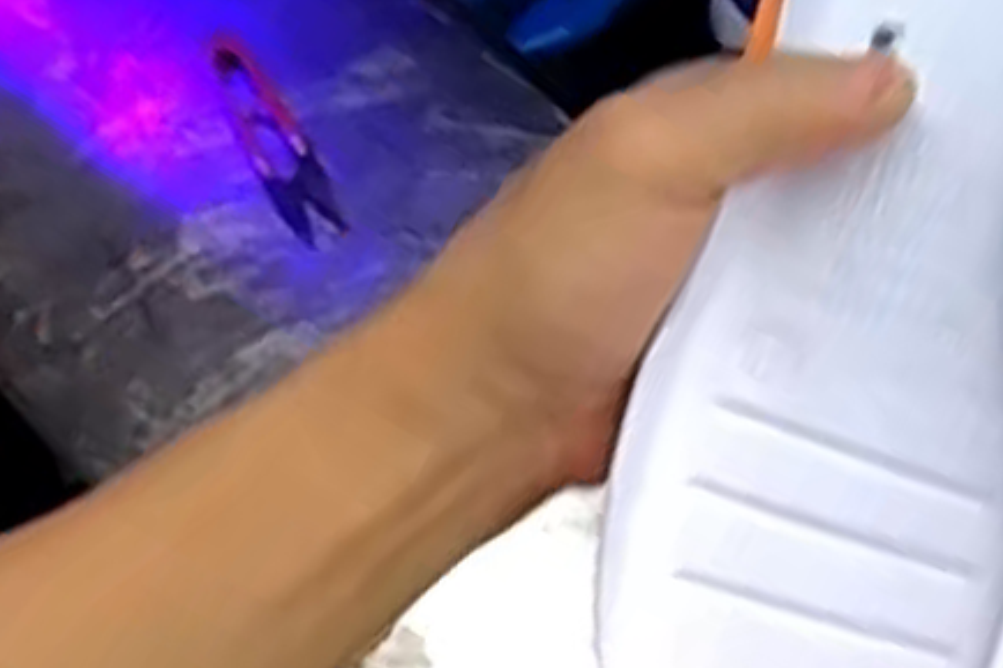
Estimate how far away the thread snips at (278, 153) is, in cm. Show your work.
Edges: (216, 39), (320, 240)
Actual span: about 8.8 cm
Span in the image = sqrt((320 - 216)^2 + (240 - 39)^2) = 226 px
Focal length: about 1650 px
Distance from the camera = focal length * actual span / span in the image = 1650 * 8.8 / 226 = 64.2 cm
